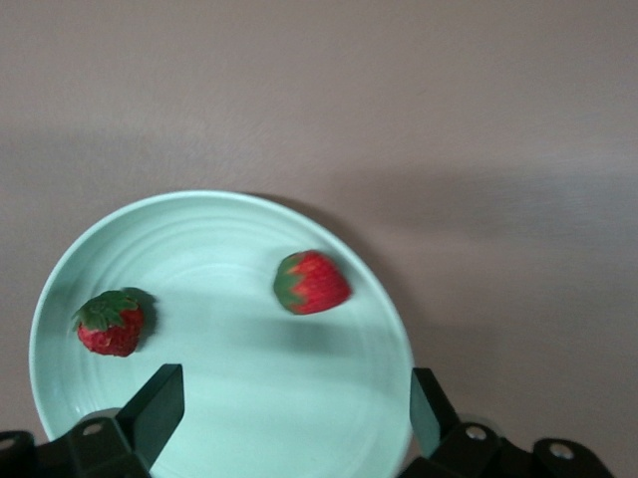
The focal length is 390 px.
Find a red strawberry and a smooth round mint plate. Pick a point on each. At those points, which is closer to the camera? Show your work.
Red strawberry: at (311, 286), depth ~ 17.9 cm
Smooth round mint plate: at (295, 395), depth ~ 21.1 cm
Compare the depths: 17.9 < 21.1
Closer to the camera: red strawberry
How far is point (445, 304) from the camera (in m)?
0.201
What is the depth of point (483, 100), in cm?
18.3
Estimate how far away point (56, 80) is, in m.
0.201
